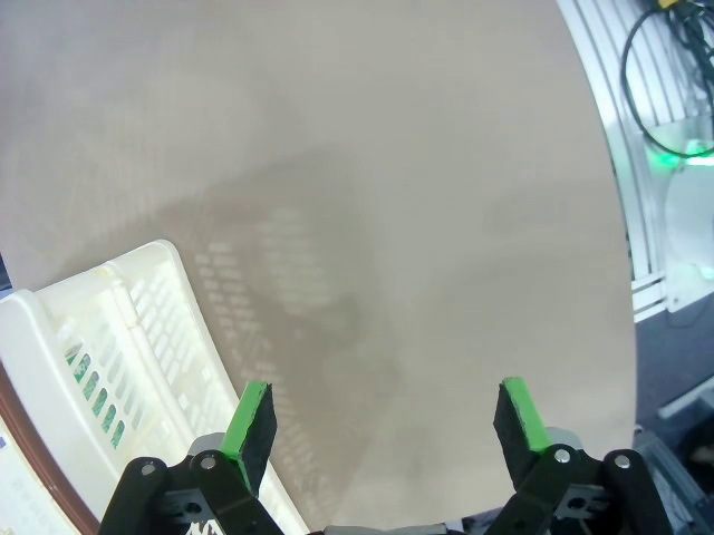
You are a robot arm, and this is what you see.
Input: Compared with pixel <580, 330>, is pixel <522, 96> closer to the camera? (Y/N)
Output: Y
Input: Of pixel <378, 203> and pixel <71, 480>, which sits deeper in the scene?
Output: pixel <378, 203>
Input: Which of pixel <237, 252> or pixel <8, 326> is the shorter distance from the camera?
Output: pixel <8, 326>
Input: What's the straight distance from pixel <71, 480> over to pixel <8, 326> (centimeters)?
Output: 7.8
Input: does the camera sit more than 60cm from pixel <176, 263>
(Y/N)
Output: N
